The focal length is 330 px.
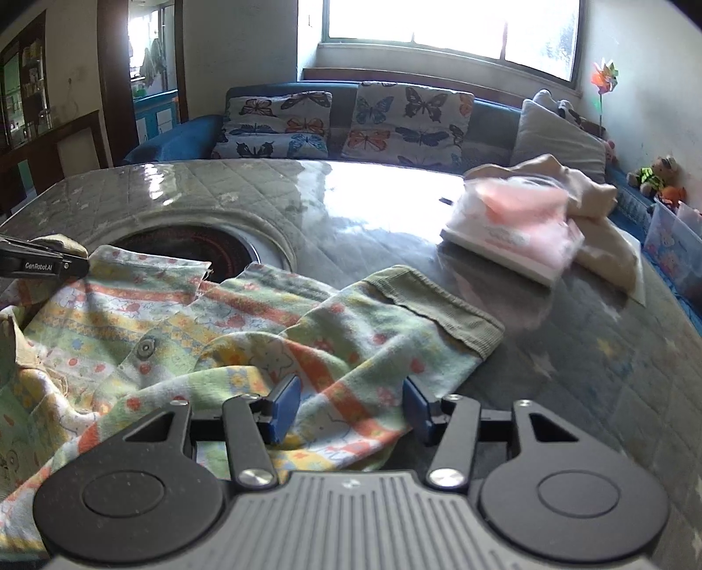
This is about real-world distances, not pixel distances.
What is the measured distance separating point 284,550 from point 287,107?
1831 millimetres

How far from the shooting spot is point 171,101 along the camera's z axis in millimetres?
2657

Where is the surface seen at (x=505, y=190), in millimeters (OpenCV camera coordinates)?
(139, -100, 257)

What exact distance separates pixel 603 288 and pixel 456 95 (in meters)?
1.547

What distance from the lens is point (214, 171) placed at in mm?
445

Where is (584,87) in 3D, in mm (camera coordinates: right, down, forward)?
(1832, -1693, 1626)

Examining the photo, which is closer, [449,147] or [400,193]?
[400,193]

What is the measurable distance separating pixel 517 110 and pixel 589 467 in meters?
2.003

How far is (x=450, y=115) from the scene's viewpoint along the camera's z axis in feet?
4.658

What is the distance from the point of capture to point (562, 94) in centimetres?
177.1

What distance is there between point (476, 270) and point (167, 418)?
0.259 metres

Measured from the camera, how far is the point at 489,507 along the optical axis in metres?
0.045

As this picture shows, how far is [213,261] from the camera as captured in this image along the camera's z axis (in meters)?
0.270

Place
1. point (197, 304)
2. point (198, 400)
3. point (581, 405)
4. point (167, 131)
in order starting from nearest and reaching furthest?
point (198, 400), point (581, 405), point (197, 304), point (167, 131)

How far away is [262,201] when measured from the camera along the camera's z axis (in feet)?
1.170

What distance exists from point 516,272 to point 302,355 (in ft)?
0.688

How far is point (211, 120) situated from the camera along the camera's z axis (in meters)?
1.504

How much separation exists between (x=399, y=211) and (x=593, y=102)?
2526mm

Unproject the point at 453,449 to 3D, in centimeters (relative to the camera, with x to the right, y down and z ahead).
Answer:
(2.3, 3.3, 6.6)

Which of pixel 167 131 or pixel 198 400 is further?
pixel 167 131

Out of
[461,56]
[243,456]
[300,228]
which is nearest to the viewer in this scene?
[243,456]

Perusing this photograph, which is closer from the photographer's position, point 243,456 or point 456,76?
point 243,456

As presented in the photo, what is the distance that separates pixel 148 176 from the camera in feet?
1.487
